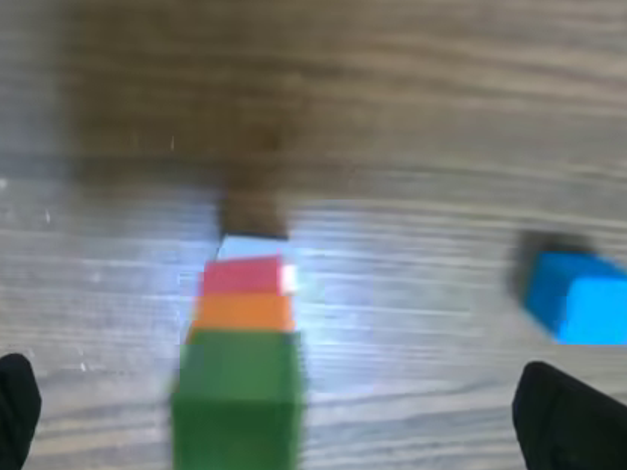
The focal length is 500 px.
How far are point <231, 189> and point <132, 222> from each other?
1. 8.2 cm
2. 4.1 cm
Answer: 2
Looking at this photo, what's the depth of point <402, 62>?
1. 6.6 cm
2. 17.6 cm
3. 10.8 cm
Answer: 2
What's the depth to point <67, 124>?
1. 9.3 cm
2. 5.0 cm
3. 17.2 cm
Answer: 3
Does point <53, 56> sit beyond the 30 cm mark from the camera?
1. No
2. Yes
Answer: 1
